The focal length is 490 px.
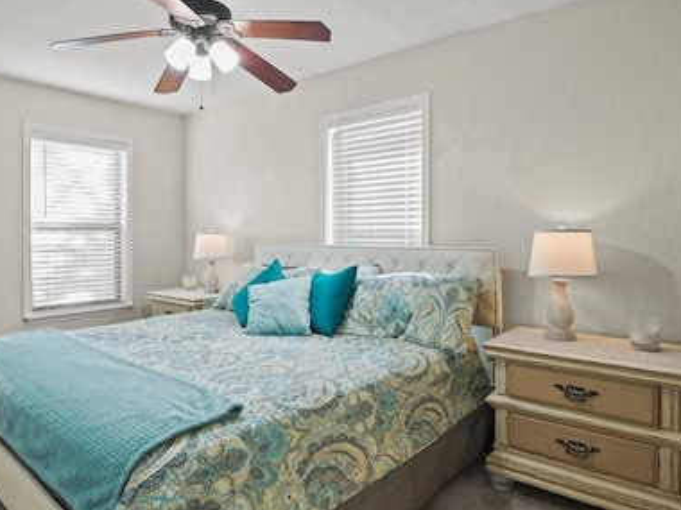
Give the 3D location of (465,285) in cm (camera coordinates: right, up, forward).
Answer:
(70, -17, 283)

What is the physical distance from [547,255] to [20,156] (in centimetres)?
405

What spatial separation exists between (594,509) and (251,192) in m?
3.42

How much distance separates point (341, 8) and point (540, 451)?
2.55 meters

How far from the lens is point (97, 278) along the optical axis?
4580 mm

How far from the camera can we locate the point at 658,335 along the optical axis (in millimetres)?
2392

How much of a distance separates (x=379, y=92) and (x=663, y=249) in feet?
6.79

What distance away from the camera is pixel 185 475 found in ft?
4.41

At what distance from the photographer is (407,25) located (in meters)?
3.05

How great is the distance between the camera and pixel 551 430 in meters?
2.38

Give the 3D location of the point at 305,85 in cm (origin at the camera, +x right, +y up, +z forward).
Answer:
(-30, 141, 405)

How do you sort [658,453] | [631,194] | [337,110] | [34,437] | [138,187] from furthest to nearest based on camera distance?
[138,187] > [337,110] > [631,194] > [658,453] > [34,437]

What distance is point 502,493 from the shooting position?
8.24ft

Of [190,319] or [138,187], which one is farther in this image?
[138,187]

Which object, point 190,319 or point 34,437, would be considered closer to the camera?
point 34,437

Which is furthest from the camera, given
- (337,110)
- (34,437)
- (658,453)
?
(337,110)

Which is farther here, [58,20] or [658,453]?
[58,20]

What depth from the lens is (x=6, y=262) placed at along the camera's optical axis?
12.9 feet

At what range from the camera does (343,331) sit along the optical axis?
289 centimetres

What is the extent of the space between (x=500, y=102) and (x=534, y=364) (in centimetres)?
159

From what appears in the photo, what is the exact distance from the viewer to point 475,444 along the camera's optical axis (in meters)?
2.73

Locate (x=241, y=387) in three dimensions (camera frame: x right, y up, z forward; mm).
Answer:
(-387, -510, 1901)

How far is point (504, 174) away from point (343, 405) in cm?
187
